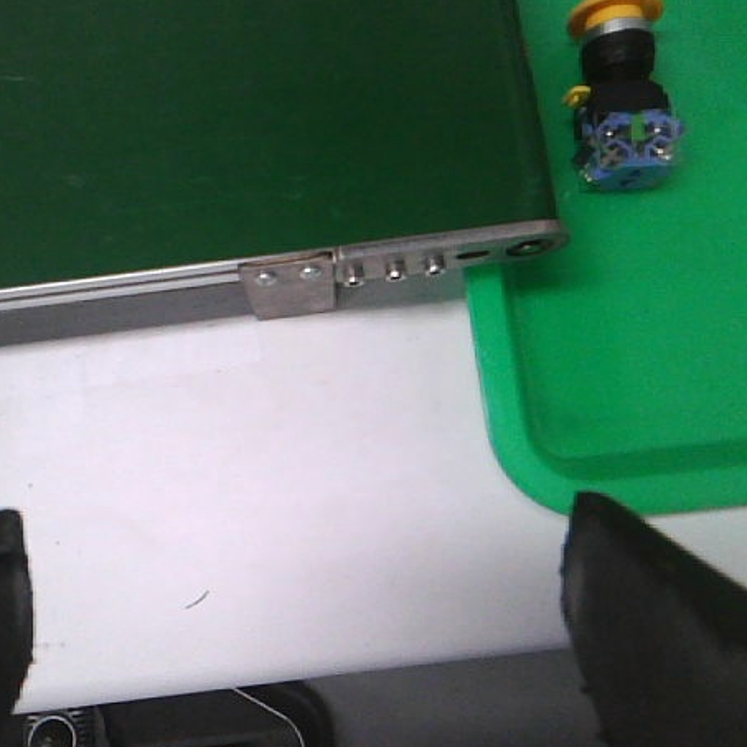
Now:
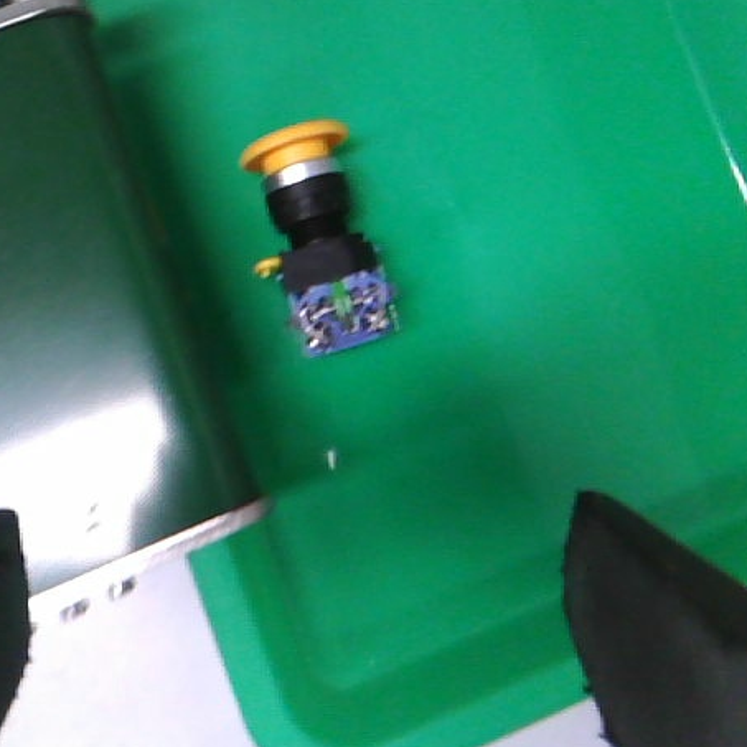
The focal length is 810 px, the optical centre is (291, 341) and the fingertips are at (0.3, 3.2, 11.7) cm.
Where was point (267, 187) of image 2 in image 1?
[588, 39]
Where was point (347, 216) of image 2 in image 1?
[650, 74]
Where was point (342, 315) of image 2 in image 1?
[635, 141]
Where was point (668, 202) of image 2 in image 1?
out of view
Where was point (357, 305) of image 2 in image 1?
[648, 137]
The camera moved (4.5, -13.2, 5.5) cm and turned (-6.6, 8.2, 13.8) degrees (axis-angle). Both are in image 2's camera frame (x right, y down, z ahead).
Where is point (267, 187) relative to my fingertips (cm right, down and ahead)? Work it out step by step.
In image 1: (588, 39)
Lens distortion: small
Corrected for the turn = (588, 39) rotated by (6.6, -8.2, -13.8) degrees = (384, -110)
Shift in y = -110 - 187 = -297 px
Pixels from centre = -110 - 341 = -451 px
Depth = (focal length · move down - pixels from centre · move ahead) / shift = (810 · (-13.2) - (-451) · 5.5) / (-297) = (-10692 - (-2480.5)) / (-297) = -8211.5 / (-297) = 27.6 cm
Right of the camera = (x - centre x) · depth / focal length = (267 - 291) · 27.6 / 810 = -0.8 cm
Down from the camera = (y - centre y) · depth / focal length = (187 - 341) · 27.6 / 810 = -5.2 cm
From the fingertips = (right, down, depth) - fingertips = (-0.8, -5.2, 27.6) - (0.3, 3.2, 11.7) = (-1.1, -8.4, 15.9) cm
Between the fingers? no
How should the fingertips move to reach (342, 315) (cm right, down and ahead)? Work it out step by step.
In image 1: (635, 141)
Lens distortion: small
Corrected for the turn = (635, 141) rotated by (6.6, -8.2, -13.8) degrees = (450, -13)
Shift in y = -13 - 315 = -328 px
Pixels from centre = -13 - 341 = -354 px
Depth = (focal length · move down - pixels from centre · move ahead) / shift = (810 · (-13.2) - (-354) · 5.5) / (-328) = (-10692 - (-1947)) / (-328) = -8745 / (-328) = 26.7 cm
Right of the camera = (x - centre x) · depth / focal length = (342 - 291) · 26.7 / 810 = 1.7 cm
Down from the camera = (y - centre y) · depth / focal length = (315 - 341) · 26.7 / 810 = -0.9 cm
From the fingertips = (right, down, depth) - fingertips = (1.7, -0.9, 26.7) - (0.3, 3.2, 11.7) = (1.4, -4.1, 15.0) cm
Between the fingers? no
